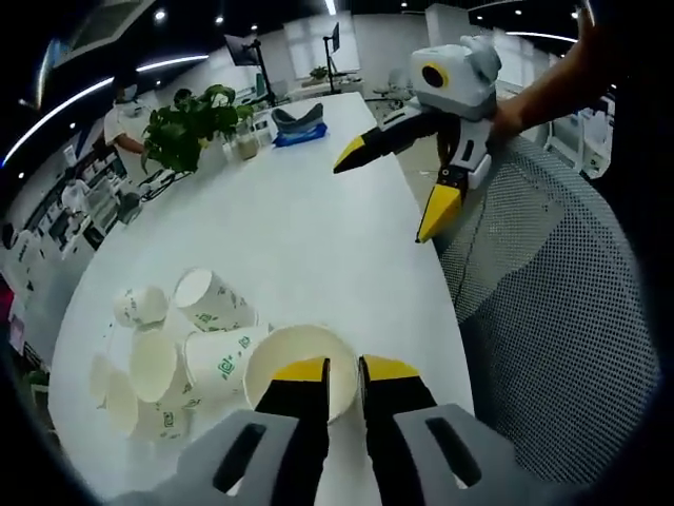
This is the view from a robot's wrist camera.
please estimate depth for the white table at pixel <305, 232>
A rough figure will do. ~335 mm
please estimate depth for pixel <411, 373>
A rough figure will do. ~88 mm
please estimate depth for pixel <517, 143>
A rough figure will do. ~164 mm
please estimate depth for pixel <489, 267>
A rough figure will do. ~213 mm
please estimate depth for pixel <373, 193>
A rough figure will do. ~381 mm
